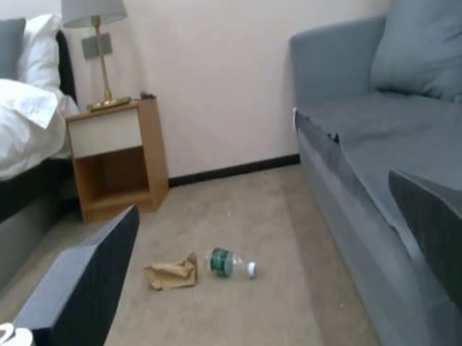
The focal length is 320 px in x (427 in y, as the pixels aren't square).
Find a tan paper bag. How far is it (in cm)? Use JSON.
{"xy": [166, 276], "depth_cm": 100.8}
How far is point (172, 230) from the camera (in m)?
1.375
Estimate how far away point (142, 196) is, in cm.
162.8
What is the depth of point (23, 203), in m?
1.347
